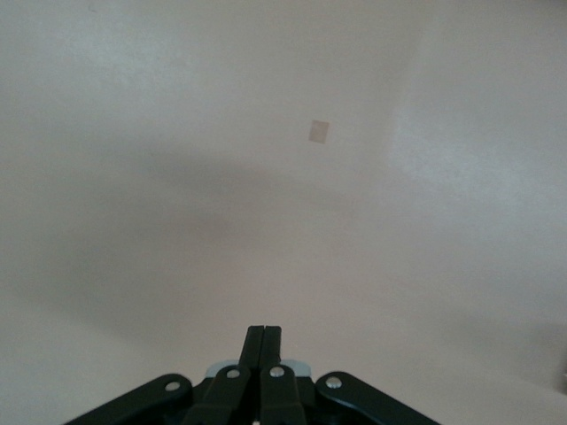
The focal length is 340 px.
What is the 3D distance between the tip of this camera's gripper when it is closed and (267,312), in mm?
387

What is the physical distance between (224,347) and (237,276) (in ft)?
0.409

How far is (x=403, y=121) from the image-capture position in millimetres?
473

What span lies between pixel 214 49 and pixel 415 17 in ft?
0.906

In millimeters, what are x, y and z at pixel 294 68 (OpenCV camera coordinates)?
(12, -206, 477)

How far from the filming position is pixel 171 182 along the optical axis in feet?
1.713

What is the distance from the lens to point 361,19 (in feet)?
1.501

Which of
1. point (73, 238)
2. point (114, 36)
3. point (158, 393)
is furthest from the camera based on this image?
point (73, 238)

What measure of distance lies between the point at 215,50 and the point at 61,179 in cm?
31.7

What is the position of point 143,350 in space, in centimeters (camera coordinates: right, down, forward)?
(-24.1, 22.6, 57.5)

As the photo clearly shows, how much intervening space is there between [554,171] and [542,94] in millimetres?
104

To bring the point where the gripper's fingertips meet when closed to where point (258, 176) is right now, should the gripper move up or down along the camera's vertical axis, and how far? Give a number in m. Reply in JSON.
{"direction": "up", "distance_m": 0.121}

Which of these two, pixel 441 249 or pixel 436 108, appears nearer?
pixel 436 108

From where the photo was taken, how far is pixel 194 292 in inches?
21.57

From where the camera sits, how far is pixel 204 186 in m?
0.518

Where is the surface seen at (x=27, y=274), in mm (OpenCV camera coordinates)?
(-438, 99, 574)

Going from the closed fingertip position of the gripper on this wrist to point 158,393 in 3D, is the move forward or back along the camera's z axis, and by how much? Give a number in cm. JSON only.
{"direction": "back", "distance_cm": 5.9}

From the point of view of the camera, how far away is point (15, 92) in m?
0.525

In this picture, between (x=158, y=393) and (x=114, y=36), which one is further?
(x=114, y=36)

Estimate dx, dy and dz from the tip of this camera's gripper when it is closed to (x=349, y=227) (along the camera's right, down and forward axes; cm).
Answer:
(10.3, -4.5, 34.1)

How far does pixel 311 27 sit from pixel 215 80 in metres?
0.151

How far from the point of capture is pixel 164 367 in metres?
0.576

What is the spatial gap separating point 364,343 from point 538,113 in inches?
15.97

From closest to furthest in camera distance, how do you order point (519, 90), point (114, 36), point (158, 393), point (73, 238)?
point (158, 393)
point (519, 90)
point (114, 36)
point (73, 238)

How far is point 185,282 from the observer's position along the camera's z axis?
1.791 feet

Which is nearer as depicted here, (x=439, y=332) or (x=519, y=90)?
(x=519, y=90)

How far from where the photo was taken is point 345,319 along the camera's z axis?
52.9 centimetres
